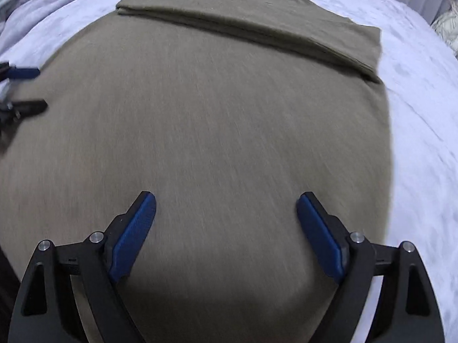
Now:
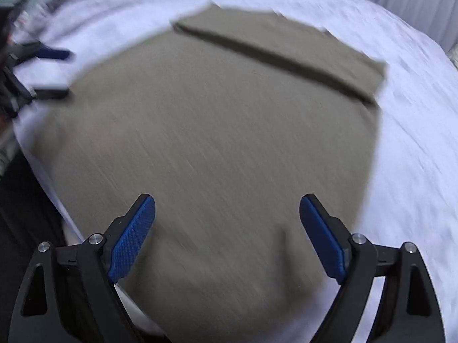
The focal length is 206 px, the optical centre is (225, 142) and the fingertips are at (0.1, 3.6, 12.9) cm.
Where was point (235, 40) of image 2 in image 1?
[191, 13]
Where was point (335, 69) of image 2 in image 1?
[321, 37]
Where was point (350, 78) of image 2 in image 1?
[341, 47]
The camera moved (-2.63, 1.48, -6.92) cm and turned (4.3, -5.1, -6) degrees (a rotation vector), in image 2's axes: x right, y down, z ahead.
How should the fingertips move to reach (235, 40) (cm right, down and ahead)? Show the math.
Same point in image 1: (191, 13)
Lens distortion: too large to triangulate
Depth ≈ 29.3 cm
Right of the camera ≈ 1.5 cm
Down from the camera ≈ -16.0 cm
From the fingertips = (right, down, depth) − fingertips = (1.5, -16.0, 29.3) − (0.1, 3.6, 12.9) = (1.4, -19.6, 16.4) cm
Between the fingers? no
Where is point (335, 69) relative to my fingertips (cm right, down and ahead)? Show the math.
Same point in image 1: (321, 37)
Lens distortion: too large to triangulate
Depth ≈ 25.9 cm
Right of the camera ≈ 16.2 cm
Down from the camera ≈ -10.8 cm
From the fingertips = (right, down, depth) − fingertips = (16.2, -10.8, 25.9) − (0.1, 3.6, 12.9) = (16.1, -14.4, 13.0) cm
Between the fingers? no
